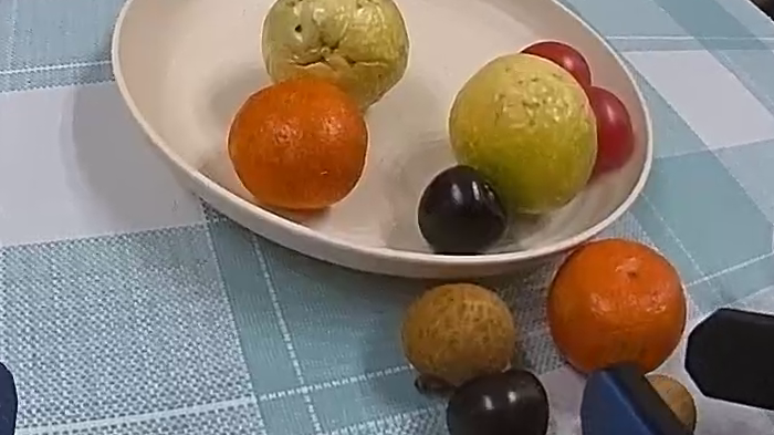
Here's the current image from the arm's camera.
Is the list [the red tomato located at <614, 123>, the small yellow-brown fruit located at <460, 332>] already sorted by image x from largest to smallest, with x growing rightward? yes
Ignoring the half of the frame that the part of the cream plate located at <190, 28> is in, which half remains to look at, left or right? right
Suppose the arm on whichever side of the frame is closer handles the cream plate located at <190, 28>. Is that the left-side arm? yes
For someone standing across from the camera and looking straight back at it, is the small yellow-brown fruit located at <460, 332> to the right or left of the red tomato located at <614, 123>? right
